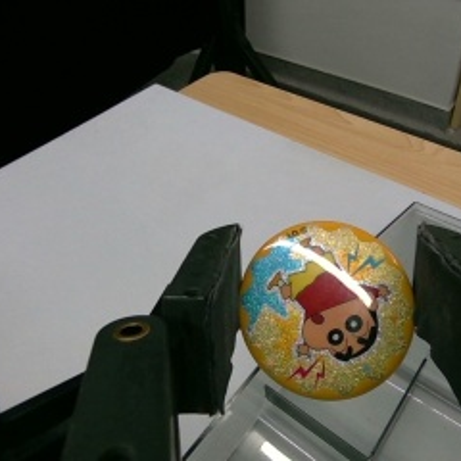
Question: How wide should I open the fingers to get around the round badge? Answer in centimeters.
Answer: 3.7 cm

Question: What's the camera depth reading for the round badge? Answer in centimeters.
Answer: 8.8 cm

